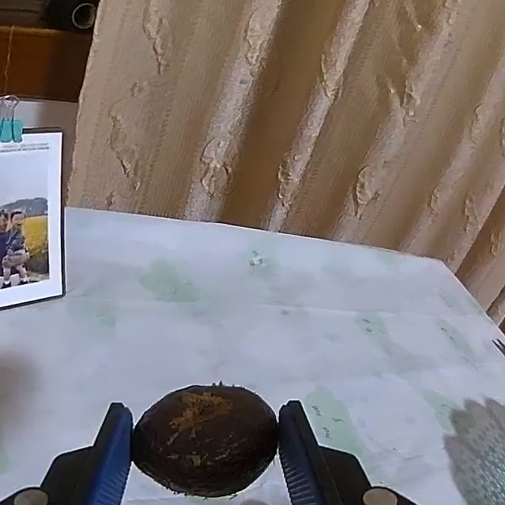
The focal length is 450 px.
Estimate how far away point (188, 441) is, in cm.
11.2
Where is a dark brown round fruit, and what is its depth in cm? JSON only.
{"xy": [203, 442], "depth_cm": 11.2}
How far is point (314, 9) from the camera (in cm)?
54.9
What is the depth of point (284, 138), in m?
0.656
